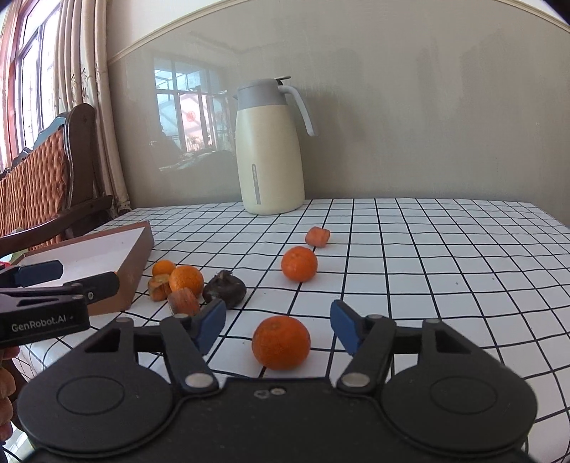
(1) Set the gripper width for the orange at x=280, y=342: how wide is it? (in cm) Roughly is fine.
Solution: 4cm
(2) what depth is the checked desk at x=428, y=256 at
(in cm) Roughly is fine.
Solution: 30cm
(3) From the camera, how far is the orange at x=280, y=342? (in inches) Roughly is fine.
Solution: 7in
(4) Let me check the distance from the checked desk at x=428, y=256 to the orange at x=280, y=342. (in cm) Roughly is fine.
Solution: 23cm
